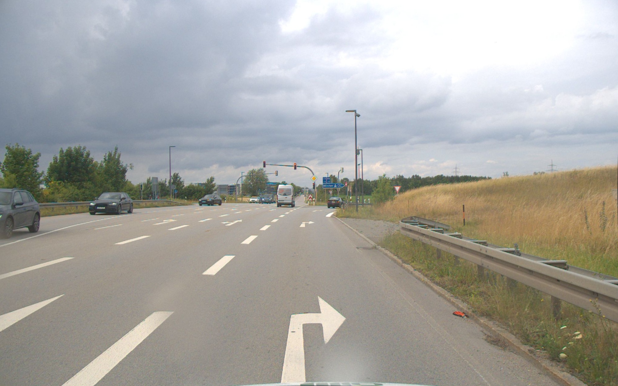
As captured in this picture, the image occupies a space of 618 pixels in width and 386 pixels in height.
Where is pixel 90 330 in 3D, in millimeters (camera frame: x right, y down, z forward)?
(-2558, 1533, 5959)

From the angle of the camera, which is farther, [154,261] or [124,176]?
[124,176]

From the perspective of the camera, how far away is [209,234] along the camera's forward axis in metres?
19.9

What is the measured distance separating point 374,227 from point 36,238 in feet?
46.9

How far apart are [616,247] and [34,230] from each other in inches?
726

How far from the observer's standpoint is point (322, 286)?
9.00m

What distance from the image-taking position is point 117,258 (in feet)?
40.6

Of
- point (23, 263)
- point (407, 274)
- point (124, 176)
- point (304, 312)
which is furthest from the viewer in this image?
point (124, 176)

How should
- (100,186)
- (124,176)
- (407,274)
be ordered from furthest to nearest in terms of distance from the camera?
1. (124,176)
2. (100,186)
3. (407,274)

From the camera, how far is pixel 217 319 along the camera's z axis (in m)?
6.60

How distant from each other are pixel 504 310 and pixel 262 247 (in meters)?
10.0

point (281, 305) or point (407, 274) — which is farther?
point (407, 274)

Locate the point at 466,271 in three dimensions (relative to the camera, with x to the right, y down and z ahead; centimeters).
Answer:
(262, 134, 894)

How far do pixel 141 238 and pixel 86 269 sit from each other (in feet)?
24.6

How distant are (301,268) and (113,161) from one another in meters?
51.7

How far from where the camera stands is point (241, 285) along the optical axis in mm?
9057

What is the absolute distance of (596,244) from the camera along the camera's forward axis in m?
10.6

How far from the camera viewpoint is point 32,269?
10680mm

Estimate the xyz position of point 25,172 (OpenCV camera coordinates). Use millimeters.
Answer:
(-22117, -1288, 39780)

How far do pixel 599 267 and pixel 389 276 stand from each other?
363cm

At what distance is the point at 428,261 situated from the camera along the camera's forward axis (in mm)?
11182

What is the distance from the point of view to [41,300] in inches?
296

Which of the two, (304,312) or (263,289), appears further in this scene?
(263,289)
